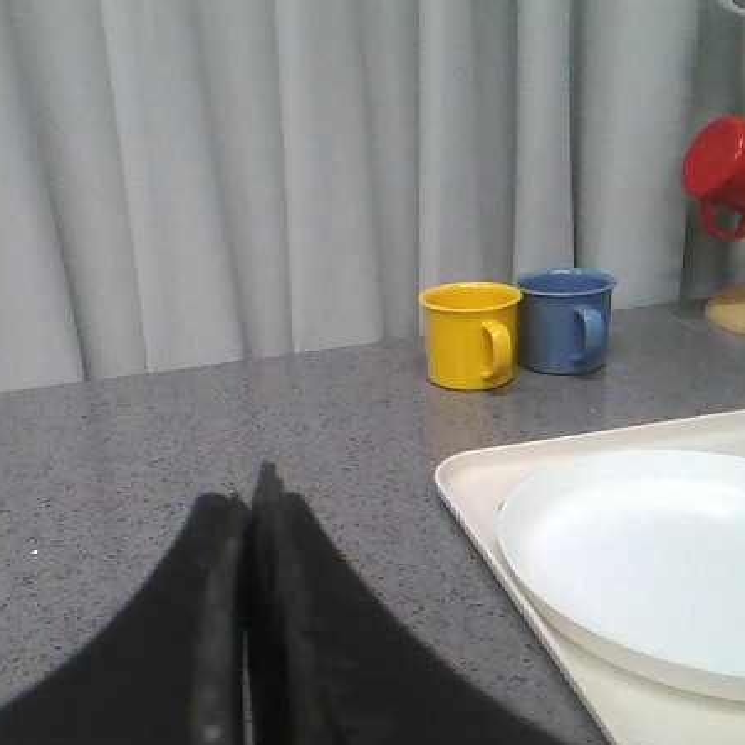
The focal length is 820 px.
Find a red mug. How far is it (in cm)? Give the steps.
Position in the image: (734, 171)
Endpoints: (735, 116), (735, 239)
Size in pixels = 239 - 116 = 123 px
True size: about 10.2 cm
Depth = focal length * true size / size in pixels = 820 * 10.2 / 123 = 68.0 cm
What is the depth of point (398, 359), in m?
0.731
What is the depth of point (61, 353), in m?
0.739
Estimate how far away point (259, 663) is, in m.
0.097
